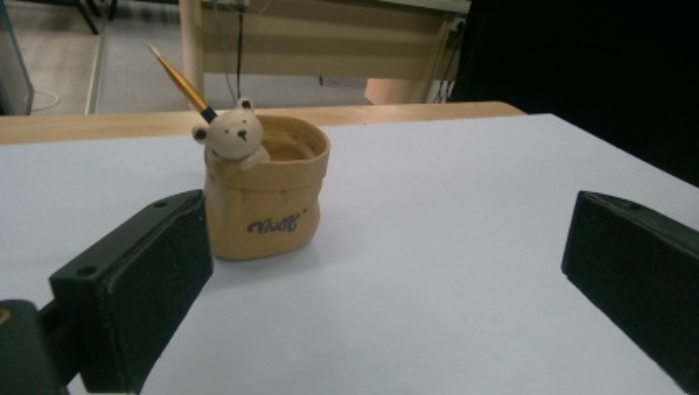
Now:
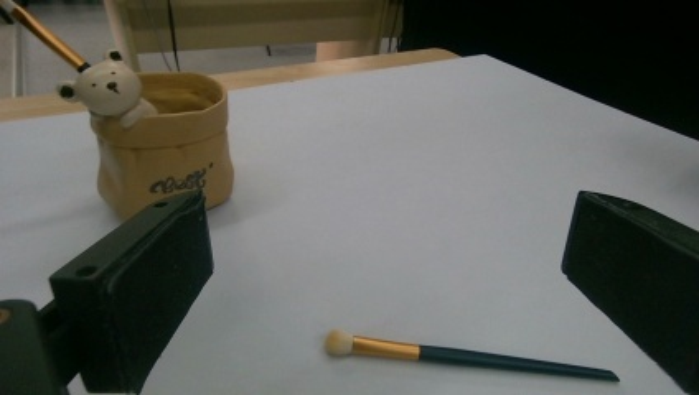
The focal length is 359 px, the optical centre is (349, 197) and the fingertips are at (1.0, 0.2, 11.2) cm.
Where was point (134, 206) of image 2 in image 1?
[230, 242]
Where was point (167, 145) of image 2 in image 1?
[272, 189]
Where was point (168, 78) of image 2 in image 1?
[272, 120]
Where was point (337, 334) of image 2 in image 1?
out of view
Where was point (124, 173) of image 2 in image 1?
[228, 211]
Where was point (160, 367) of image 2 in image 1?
out of view
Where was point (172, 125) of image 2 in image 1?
[282, 172]
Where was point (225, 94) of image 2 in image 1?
[328, 145]
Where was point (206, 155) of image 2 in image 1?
[303, 201]
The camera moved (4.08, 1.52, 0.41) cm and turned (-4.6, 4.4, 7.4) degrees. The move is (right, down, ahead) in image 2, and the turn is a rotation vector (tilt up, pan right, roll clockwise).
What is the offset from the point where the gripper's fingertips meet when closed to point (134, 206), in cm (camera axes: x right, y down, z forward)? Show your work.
In image 1: (230, 242)
Lens distortion: small
Corrected for the turn = (230, 242) rotated by (4.6, -4.4, -7.4) degrees = (205, 231)
Shift in x = 205 - 134 = 71 px
Pixels from centre = 205 - 349 = -144 px
Depth = (focal length * move right - pixels from centre * move ahead) / shift = (359 * 4.08 - (-144) * 0.41) / 71 = (1464.72 - (-59.04)) / 71 = 1523.76 / 71 = 21.5 cm
Right of the camera = (x - centre x) * depth / focal length = (134 - 349) * 21.5 / 359 = -12.9 cm
Down from the camera = (y - centre y) * depth / focal length = (206 - 197) * 21.5 / 359 = 0.5 cm
Offset = (right, down, depth) - fingertips = (-12.9, 0.5, 21.5) - (1.0, 0.2, 11.2) = (-13.9, 0.3, 10.3) cm
Is that point where the fingertips would close? no
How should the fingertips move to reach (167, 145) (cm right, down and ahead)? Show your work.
In image 1: (272, 189)
Lens distortion: small
Corrected for the turn = (272, 189) rotated by (4.6, -4.4, -7.4) degrees = (240, 172)
Shift in x = 240 - 167 = 73 px
Pixels from centre = 240 - 349 = -109 px
Depth = (focal length * move right - pixels from centre * move ahead) / shift = (359 * 4.08 - (-109) * 0.41) / 73 = (1464.72 - (-44.69)) / 73 = 1509.41 / 73 = 20.7 cm
Right of the camera = (x - centre x) * depth / focal length = (167 - 349) * 20.7 / 359 = -10.5 cm
Down from the camera = (y - centre y) * depth / focal length = (145 - 197) * 20.7 / 359 = -3.0 cm
Offset = (right, down, depth) - fingertips = (-10.5, -3.0, 20.7) - (1.0, 0.2, 11.2) = (-11.5, -3.2, 9.5) cm
Is that point where the fingertips would close? no
